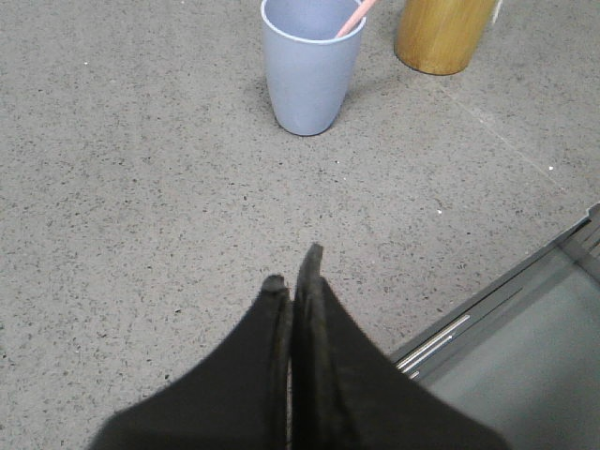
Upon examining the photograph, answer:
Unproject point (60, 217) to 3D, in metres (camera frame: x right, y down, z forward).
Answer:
(-0.180, 0.010, 0.346)

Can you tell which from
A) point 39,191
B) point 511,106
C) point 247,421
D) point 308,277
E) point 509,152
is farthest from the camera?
point 511,106

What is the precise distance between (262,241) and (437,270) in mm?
130

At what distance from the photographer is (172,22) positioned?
50.3 cm

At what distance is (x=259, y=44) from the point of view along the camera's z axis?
19.24 inches

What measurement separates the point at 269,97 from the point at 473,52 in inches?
9.15

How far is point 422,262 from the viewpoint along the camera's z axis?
34.0cm

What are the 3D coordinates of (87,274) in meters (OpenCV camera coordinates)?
(-0.147, 0.048, 0.319)

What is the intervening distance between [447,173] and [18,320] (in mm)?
336

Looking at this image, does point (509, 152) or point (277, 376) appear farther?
point (509, 152)

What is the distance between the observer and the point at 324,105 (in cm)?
37.8

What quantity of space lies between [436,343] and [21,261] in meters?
0.298

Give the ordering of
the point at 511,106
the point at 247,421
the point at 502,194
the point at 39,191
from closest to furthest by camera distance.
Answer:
the point at 247,421 → the point at 39,191 → the point at 502,194 → the point at 511,106

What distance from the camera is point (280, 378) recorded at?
77mm

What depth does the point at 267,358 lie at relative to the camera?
75 mm

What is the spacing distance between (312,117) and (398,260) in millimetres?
138

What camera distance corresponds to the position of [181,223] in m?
0.348

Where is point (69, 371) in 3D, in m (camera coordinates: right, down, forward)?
(-0.140, 0.101, 0.281)

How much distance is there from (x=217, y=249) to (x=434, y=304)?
0.520 feet

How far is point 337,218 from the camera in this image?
35.9 cm

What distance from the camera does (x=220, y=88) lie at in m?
0.443

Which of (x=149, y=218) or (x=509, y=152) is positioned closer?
(x=149, y=218)

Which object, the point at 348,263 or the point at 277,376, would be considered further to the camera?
the point at 348,263
